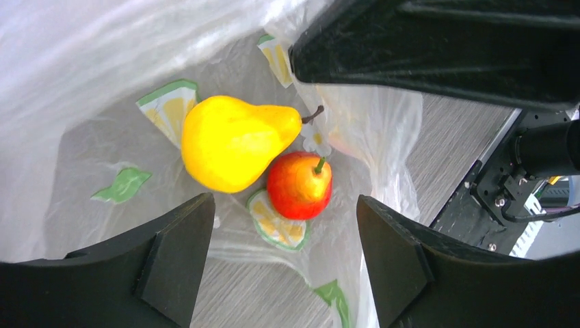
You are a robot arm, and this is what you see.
The sideways correction needed to align the end effector with the yellow fruit @ x=238, y=133 is 3.3 cm left.
For alignment with the orange blob, the direction of travel is right.
The approach-axis offset between the TCP and the orange blob is 4.7 cm.
From the end effector fingertips to the bag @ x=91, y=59 it is 21.6 cm.
Moving straight along its axis, the tool tip reaches the level of the yellow fruit @ x=238, y=133 after 7.0 cm.
